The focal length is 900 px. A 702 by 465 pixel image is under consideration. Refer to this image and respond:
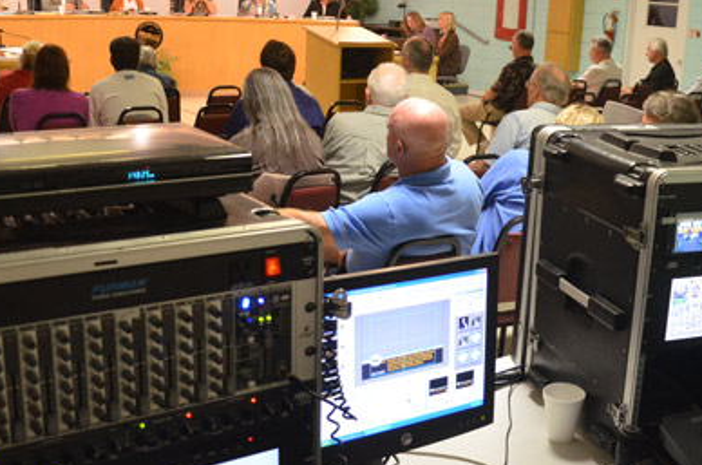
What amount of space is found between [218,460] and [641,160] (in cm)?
107

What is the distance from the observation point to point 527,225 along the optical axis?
7.27 feet

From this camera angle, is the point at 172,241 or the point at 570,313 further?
the point at 570,313

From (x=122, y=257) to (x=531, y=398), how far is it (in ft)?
4.32

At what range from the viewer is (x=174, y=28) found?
10.5 metres

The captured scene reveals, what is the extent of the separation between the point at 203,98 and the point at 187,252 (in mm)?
10021

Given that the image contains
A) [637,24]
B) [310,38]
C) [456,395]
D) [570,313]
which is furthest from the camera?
[637,24]

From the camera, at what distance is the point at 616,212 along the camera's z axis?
186 cm

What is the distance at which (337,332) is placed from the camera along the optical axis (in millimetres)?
1530

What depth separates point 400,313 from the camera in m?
1.60

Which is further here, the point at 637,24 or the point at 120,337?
the point at 637,24

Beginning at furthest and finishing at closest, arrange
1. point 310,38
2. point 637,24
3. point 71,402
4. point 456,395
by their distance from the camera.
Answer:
1. point 637,24
2. point 310,38
3. point 456,395
4. point 71,402

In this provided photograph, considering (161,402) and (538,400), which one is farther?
(538,400)

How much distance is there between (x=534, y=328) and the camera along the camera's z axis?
2231 millimetres

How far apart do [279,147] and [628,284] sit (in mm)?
2631

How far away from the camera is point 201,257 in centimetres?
123

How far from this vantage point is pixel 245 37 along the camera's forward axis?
10919 mm

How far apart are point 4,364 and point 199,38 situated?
392 inches

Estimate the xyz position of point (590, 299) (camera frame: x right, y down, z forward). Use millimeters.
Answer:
(526, 147, 1937)

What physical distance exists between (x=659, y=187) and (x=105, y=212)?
3.41ft

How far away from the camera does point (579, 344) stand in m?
2.03

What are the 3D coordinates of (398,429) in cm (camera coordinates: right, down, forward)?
(9, 36, 165)

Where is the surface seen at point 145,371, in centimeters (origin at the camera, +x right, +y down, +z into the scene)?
(-27, 19, 123)
